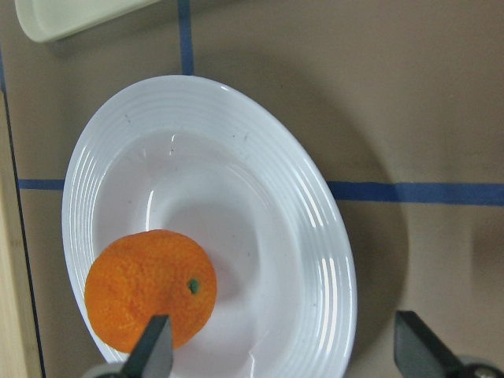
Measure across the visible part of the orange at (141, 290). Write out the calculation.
Physical size ≈ 7.4 cm
Opposite edges: (84, 297), (216, 283)
Apparent size = √((216 − 84)² + (297 − 283)²) = 133 px
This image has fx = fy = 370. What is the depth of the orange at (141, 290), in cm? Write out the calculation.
Depth = focal length × physical size ÷ apparent size = 370 × 7.4 ÷ 133 = 20.6 cm
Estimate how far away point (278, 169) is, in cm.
17.9
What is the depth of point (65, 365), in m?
0.346
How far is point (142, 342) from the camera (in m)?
0.122
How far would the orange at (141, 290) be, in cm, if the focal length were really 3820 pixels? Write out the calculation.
Depth = focal length × physical size ÷ apparent size = 3820 × 7.4 ÷ 133 = 212.5 cm
